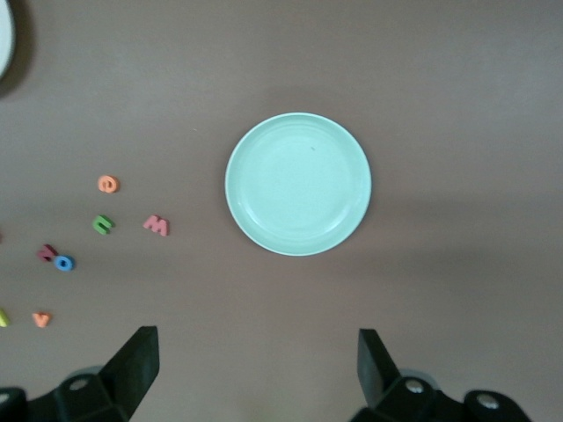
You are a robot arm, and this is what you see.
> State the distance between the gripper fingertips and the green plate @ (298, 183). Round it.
34 centimetres
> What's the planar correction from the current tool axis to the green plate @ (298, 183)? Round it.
right by 4 centimetres, up by 6 centimetres
